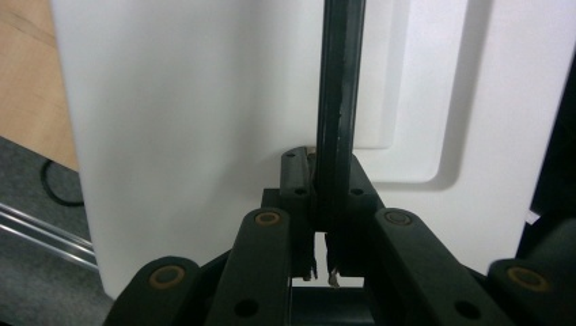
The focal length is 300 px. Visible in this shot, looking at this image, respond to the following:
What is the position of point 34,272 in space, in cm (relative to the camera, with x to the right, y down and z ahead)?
(-79.6, 34.2, 91.9)

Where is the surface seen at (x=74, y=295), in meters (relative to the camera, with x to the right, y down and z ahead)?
(-0.692, 0.427, 0.945)

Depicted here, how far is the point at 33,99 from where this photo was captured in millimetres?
211

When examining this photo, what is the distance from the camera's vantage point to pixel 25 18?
0.642 ft

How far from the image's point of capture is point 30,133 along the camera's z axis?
217 mm

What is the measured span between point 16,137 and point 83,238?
2.721 ft

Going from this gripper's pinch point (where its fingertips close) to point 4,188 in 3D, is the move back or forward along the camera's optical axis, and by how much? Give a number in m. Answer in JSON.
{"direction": "forward", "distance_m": 0.731}

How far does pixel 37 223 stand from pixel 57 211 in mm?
76

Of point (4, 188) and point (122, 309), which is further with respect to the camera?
point (4, 188)

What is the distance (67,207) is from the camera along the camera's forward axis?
0.861 meters

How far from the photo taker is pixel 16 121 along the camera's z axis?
0.214 meters

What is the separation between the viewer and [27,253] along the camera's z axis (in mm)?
901

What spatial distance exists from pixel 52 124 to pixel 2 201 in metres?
0.929

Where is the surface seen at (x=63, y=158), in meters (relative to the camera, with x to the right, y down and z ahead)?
(-0.170, -0.004, 0.221)

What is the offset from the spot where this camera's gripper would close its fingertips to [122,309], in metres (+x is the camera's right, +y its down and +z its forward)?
(-0.038, 0.018, -0.063)

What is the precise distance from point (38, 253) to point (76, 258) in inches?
4.77

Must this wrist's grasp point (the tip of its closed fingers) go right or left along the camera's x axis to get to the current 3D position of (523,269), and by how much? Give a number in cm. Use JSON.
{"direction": "right", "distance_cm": 3.8}

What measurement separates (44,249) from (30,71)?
95.3 cm

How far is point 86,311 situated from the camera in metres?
0.962

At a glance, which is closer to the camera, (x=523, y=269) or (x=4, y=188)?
(x=523, y=269)

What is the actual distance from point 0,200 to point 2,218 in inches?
2.05

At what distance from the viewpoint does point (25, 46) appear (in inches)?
7.91

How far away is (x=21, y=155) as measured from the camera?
821 millimetres
